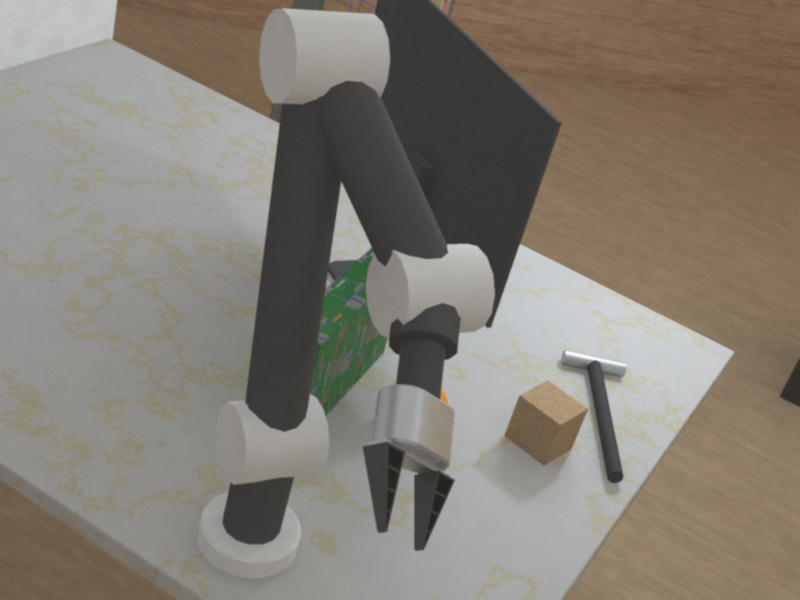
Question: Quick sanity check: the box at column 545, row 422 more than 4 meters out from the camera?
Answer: No.

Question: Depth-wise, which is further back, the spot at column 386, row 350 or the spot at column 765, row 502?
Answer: the spot at column 765, row 502

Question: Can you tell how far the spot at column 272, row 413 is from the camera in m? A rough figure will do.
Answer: Close to 1.4 meters.

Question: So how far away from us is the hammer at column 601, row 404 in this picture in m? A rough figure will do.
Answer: It's about 2.0 meters away.

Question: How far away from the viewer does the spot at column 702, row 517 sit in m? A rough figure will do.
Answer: 3.1 meters or so.

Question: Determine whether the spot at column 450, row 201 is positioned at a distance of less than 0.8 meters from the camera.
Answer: No.

